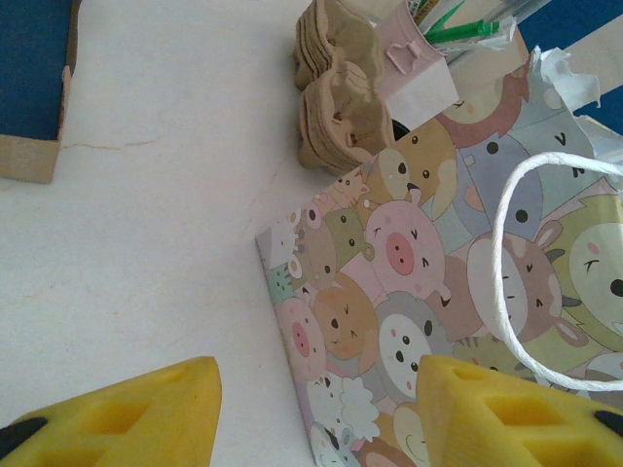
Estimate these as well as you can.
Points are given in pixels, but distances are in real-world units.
**Question:** Length of the straight line joining point <607, 110> and point <510, 276>?
**Answer:** Measured point to point, point <607, 110> and point <510, 276> are 0.670 meters apart.

**Question:** What distance is point <408, 271> from the camera at?
**Answer:** The camera is separated from point <408, 271> by 0.228 meters.

**Question:** From where this photo was taken, how far away is point <574, 254>?
**Answer:** The depth at point <574, 254> is 0.161 meters.

**Question:** How much further away from here is point <110, 263> than point <510, 276>?
**Answer:** Behind point <510, 276>, at a greater camera distance, sits point <110, 263>, by 0.095 meters.

**Question:** Estimate the real-world distance between point <574, 254> and point <95, 182>.
**Answer:** Point <95, 182> lies at a distance from point <574, 254> of about 0.307 meters.

**Question:** Which one's further back, point <95, 182> or point <607, 110>?
**Answer:** From the camera's viewpoint, the farther of point <95, 182> and point <607, 110> is point <607, 110>.

**Question:** Compute the norm of the vector from point <67, 297> to point <110, 263>.
**Answer:** From point <67, 297> to point <110, 263> it is 0.035 meters.

